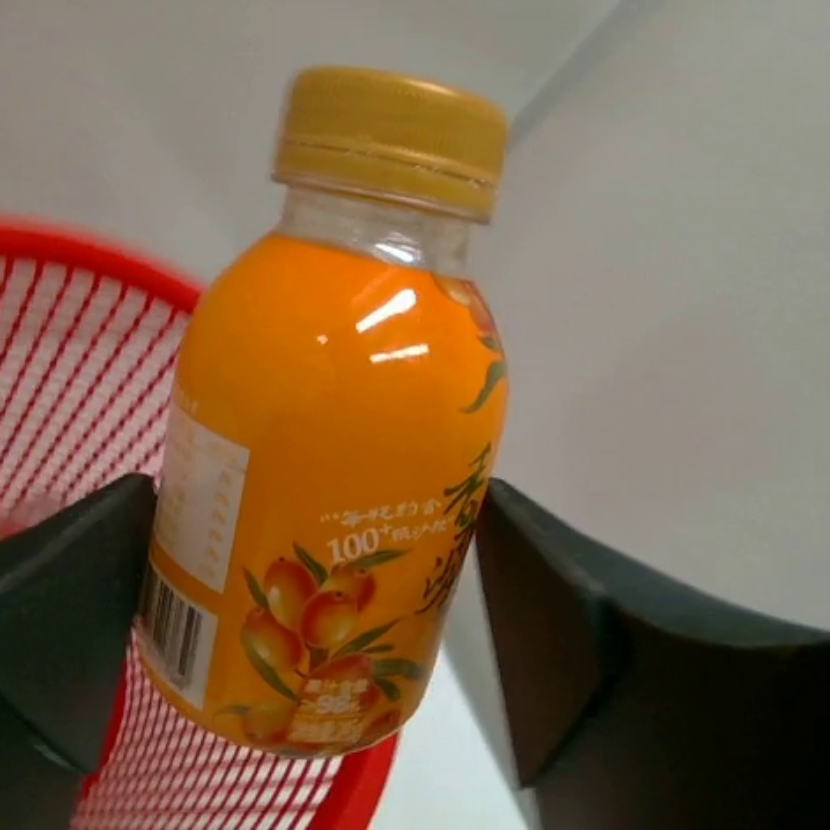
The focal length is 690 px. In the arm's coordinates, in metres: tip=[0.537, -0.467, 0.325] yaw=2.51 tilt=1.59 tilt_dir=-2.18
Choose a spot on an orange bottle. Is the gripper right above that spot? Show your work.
Orange bottle: pixel (332, 425)
Where the gripper would land: (310, 491)
Gap right in the image ≈ -0.020 m, ignoring height (the point only appears right of the landing spot because of the viewpoint)
Gap up in the image ≈ -0.013 m, ignoring height (the point only appears above the landing spot because of the viewpoint)
Image right, in the arm's axes = (cos(yaw), sin(yaw)) = (cos(2.51), sin(2.51)) = (-0.807, 0.590)
Image up, in the arm's axes = (-sin(yaw), cos(yaw)) = (-0.590, -0.807)
Move = gap right × image right + gap up × image up = -0.020 × (-0.807, 0.590) + (-0.013) × (-0.590, -0.807) = (0.024, -0.001) m
Goal = tip + move = (0.537, -0.467) + (0.024, -0.001) = (0.561, -0.468) m
Length of the move = √(0.024² + (-0.001)²) = 0.024 m
Lined up (within 0.02 m)? 0.024 ≥ 0.02, so no
